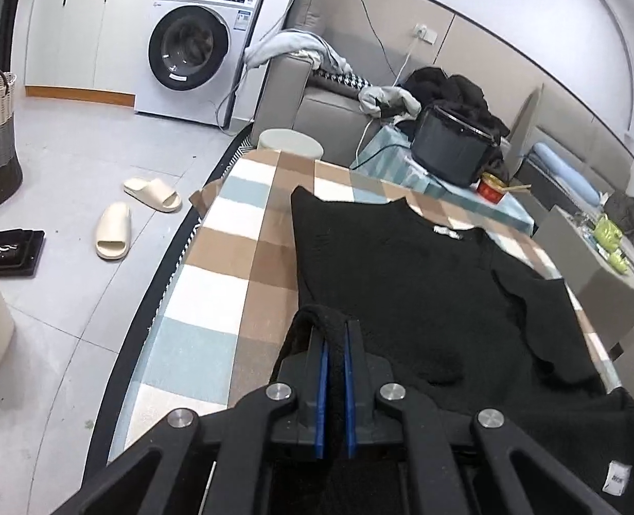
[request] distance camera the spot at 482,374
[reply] Somewhere near 32.3 cm.
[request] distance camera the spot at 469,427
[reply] Somewhere near 6.7 cm.
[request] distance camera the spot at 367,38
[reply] Somewhere near 196.3 cm.
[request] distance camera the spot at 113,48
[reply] Somewhere near 152.0 cm.
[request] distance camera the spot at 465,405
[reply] Somewhere near 28.1 cm.
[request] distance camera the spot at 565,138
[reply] Somewhere near 243.2 cm.
